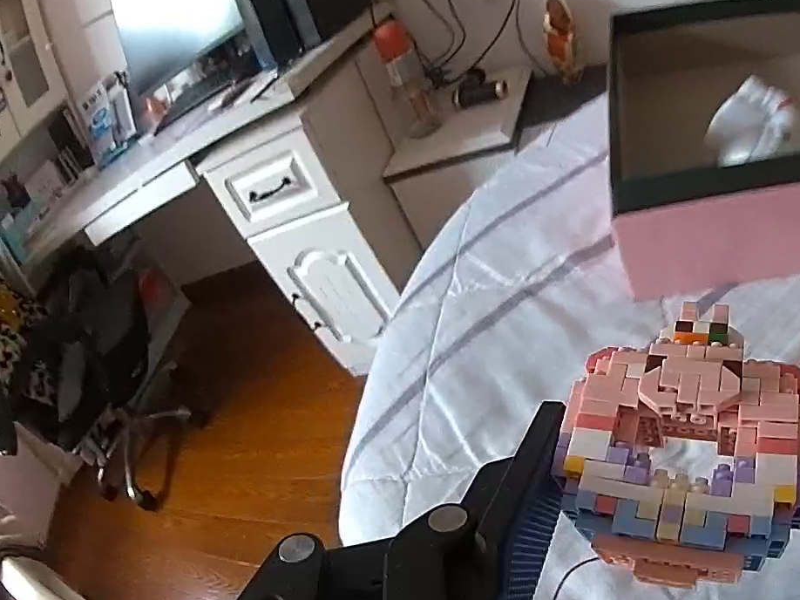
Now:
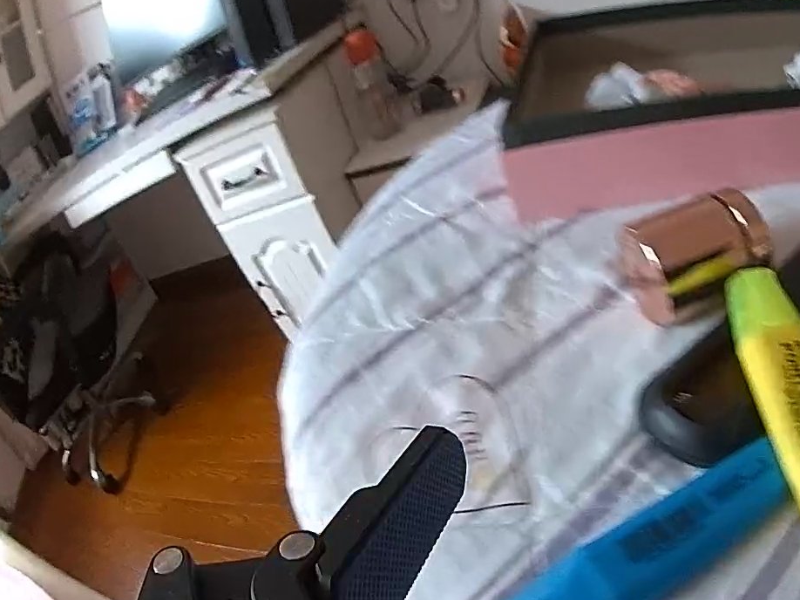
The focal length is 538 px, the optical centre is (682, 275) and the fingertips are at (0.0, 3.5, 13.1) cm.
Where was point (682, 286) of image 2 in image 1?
out of view
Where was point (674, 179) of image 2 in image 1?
out of view
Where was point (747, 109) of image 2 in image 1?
out of view
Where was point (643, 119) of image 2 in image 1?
[788, 176]
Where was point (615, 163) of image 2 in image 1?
[755, 228]
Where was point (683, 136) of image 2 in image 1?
out of view
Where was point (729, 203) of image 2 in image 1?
out of view
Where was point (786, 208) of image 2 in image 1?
out of view
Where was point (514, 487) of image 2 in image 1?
out of view
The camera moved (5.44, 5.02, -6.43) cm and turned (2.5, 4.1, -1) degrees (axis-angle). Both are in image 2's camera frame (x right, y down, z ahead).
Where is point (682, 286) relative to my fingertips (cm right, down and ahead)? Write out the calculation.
Match in image 1: out of view, so can't triangulate
Depth by eye ≈ 20.8 cm
Right of the camera = (x - centre x) × depth / focal length = (682 - 682) × 20.8 / 538 = 0.0 cm
Down from the camera = (y - centre y) × depth / focal length = (286 - 275) × 20.8 / 538 = 0.4 cm
Offset = (right, down, depth) - fingertips = (0.0, 0.4, 20.8) - (0.0, 3.5, 13.1) = (0.0, -3.1, 7.7) cm
Between the fingers? no
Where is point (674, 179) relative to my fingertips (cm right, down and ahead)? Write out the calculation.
Match in image 1: out of view, so can't triangulate
Depth by eye ≈ 29.0 cm
Right of the camera = (x - centre x) × depth / focal length = (674 - 682) × 29.0 / 538 = -0.4 cm
Down from the camera = (y - centre y) × depth / focal length = (179 - 275) × 29.0 / 538 = -5.2 cm
Offset = (right, down, depth) - fingertips = (-0.4, -5.2, 29.0) - (0.0, 3.5, 13.1) = (-0.4, -8.7, 15.9) cm
Between the fingers? no
